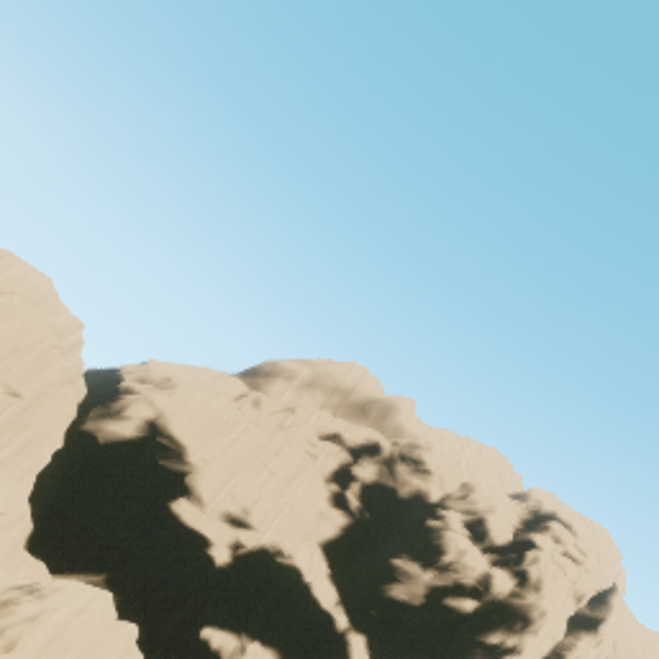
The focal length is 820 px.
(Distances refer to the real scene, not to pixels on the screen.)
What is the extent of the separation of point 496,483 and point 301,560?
28600 mm

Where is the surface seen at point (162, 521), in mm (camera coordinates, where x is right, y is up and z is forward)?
(-10483, -12670, 54148)

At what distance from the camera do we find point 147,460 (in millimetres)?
55812

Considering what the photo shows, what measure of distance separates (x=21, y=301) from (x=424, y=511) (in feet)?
102

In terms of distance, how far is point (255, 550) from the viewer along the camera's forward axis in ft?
179

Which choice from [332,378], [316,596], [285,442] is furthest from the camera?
[332,378]

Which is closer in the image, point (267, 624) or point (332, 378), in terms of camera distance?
point (267, 624)

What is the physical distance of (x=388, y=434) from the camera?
68.1m

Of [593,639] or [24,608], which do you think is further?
[593,639]

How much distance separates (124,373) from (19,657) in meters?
28.2

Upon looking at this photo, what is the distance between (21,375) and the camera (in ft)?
170

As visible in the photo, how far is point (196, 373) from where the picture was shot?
66854 millimetres

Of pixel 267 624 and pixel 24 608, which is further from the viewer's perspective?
pixel 267 624

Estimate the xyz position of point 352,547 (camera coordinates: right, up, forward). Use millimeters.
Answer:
(1833, -15686, 57672)

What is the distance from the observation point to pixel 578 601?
56.1 meters

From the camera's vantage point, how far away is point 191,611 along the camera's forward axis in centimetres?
5195

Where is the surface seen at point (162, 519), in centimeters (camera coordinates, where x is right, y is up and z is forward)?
(-1051, -1254, 5432)

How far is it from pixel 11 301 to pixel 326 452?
24885mm

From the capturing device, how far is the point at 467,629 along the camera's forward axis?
5199 centimetres

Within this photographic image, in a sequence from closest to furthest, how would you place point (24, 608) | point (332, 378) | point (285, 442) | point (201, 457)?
point (24, 608) → point (201, 457) → point (285, 442) → point (332, 378)

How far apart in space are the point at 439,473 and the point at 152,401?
71.8 ft

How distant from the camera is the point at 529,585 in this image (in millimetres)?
53228

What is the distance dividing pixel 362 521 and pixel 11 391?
2514cm
